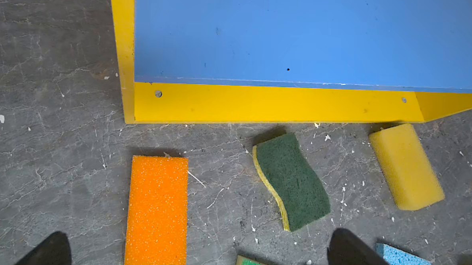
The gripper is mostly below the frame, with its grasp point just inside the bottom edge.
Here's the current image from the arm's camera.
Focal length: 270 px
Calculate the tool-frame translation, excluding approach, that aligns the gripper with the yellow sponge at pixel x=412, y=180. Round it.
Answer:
31cm right / 19cm down.
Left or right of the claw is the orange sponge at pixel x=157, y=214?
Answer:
Left.
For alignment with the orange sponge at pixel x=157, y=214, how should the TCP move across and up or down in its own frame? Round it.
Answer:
5cm left / 16cm down.
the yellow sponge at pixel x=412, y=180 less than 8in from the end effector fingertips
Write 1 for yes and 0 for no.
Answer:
0
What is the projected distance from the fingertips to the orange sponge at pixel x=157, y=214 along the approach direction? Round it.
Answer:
Around 16cm.
